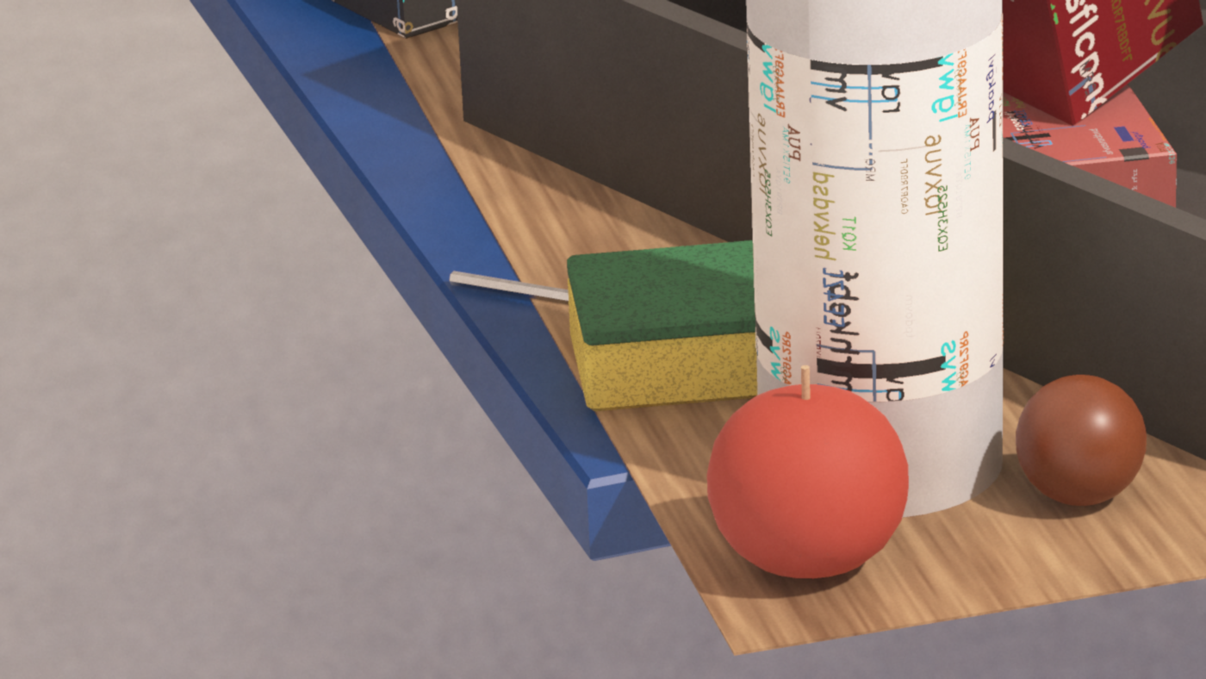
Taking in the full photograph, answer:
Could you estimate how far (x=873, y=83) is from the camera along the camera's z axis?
134.8 centimetres

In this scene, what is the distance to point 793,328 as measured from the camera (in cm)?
139.5

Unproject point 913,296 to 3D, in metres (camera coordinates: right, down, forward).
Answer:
(0.093, -0.013, 1.379)

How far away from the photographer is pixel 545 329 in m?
1.541

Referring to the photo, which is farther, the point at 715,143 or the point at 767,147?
the point at 715,143

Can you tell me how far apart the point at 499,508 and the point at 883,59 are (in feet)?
4.714

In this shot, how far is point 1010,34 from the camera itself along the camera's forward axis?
5.238 ft

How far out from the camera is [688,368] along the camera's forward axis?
1.478m

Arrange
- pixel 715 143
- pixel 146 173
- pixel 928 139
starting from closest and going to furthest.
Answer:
pixel 928 139, pixel 715 143, pixel 146 173

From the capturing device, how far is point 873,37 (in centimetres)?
134.1

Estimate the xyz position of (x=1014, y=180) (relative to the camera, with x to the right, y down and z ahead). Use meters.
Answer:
(0.131, -0.050, 1.466)

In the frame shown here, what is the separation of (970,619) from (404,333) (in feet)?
1.711

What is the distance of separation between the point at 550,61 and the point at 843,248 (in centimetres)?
29.6

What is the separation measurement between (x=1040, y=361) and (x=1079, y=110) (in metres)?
0.145

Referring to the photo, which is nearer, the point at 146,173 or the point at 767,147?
the point at 767,147

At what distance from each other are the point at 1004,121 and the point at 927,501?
236mm

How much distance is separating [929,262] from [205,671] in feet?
4.213

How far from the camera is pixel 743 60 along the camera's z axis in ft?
5.108

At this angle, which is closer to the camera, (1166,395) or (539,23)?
(1166,395)

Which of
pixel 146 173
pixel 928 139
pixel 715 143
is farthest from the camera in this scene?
pixel 146 173

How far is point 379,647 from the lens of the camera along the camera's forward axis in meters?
2.618

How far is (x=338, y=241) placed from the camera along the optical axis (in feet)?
10.224

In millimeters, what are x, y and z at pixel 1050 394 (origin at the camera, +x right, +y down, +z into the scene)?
(136, 17, 1399)
